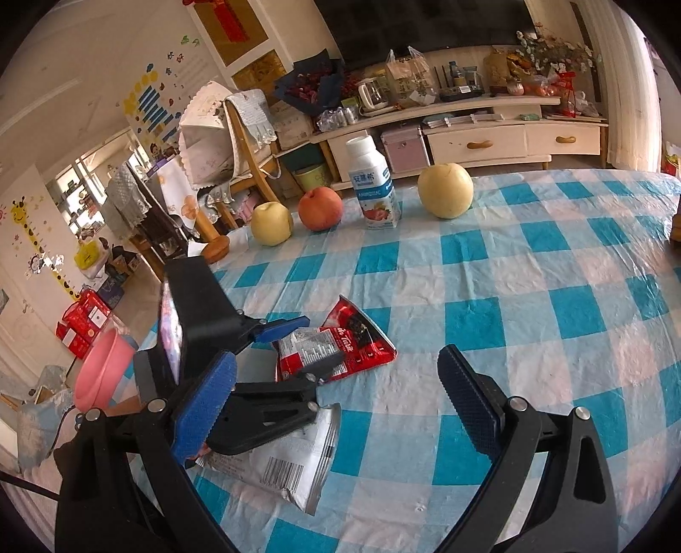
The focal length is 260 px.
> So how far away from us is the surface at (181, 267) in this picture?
~14.6 cm
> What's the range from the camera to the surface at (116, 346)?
~37.3 cm
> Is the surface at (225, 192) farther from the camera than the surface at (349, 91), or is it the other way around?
the surface at (225, 192)
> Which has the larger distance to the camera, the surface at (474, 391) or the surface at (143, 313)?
the surface at (143, 313)
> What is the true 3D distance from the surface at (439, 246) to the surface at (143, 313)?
~226.0 cm
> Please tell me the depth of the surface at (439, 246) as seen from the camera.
~30.3 cm
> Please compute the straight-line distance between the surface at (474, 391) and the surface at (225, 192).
~166.7 cm
